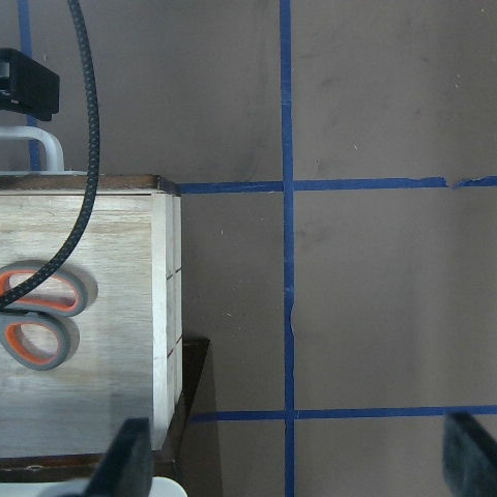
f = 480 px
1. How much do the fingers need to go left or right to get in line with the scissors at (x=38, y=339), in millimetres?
180 millimetres to the left.
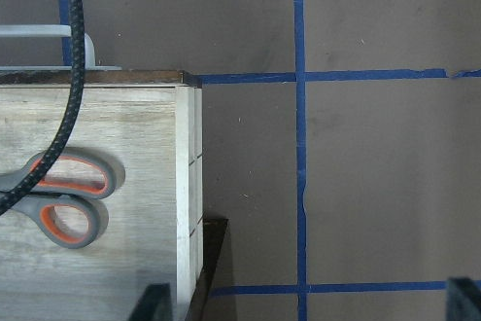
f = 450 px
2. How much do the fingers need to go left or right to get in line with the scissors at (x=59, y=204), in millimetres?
184 millimetres to the left.
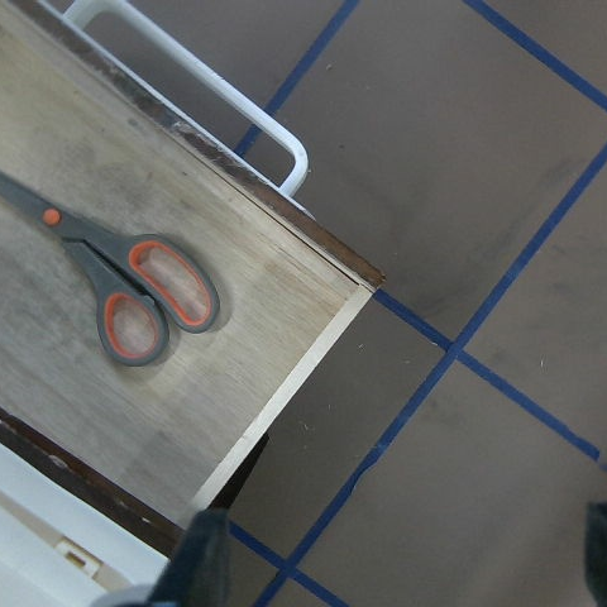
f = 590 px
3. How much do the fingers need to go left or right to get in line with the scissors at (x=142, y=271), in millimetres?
150 millimetres to the left.
